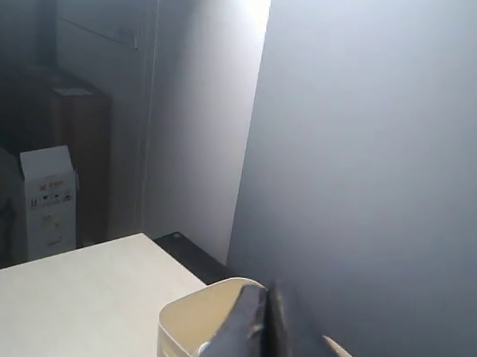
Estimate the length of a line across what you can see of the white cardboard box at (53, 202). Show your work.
Actual span ~ 21.9 cm
Edges: (25, 204), (76, 201)
Span in pixels = sqrt((76 - 25)**2 + (204 - 201)**2) = 51 px
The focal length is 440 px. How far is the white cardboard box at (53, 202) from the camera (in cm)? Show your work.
Distance from the camera = focal length * actual span / span in pixels = 440 * 21.9 / 51 = 188.9 cm
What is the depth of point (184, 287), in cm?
111.9
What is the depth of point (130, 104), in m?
1.883
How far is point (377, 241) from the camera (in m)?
1.152
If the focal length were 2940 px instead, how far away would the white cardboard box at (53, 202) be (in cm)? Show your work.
Distance from the camera = focal length * actual span / span in pixels = 2940 * 21.9 / 51 = 1262.5 cm
